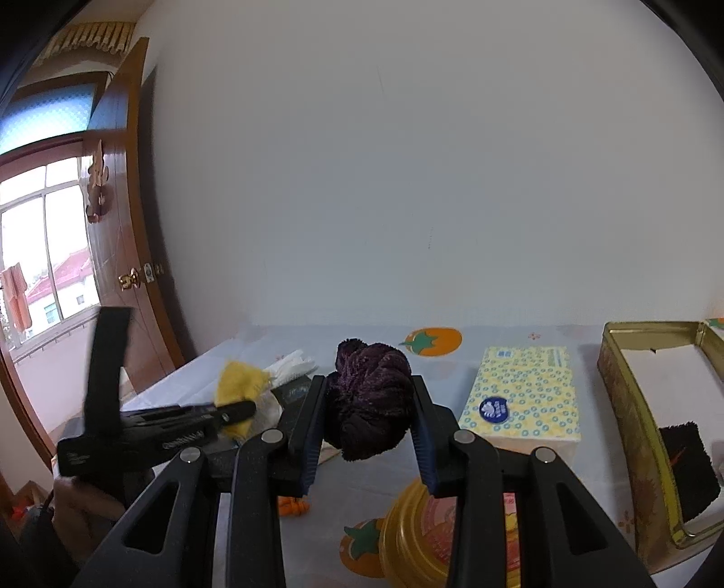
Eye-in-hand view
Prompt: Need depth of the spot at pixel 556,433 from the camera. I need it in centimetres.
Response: Looks like 13.4 centimetres.

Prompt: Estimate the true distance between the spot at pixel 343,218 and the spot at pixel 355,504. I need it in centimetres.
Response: Approximately 41.4 centimetres.

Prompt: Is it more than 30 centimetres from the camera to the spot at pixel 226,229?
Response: yes

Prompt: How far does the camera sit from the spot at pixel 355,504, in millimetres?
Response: It's about 177 millimetres away.

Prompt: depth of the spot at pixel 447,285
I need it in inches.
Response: Looks like 16.7 inches.

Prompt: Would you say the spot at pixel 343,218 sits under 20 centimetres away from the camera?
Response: no

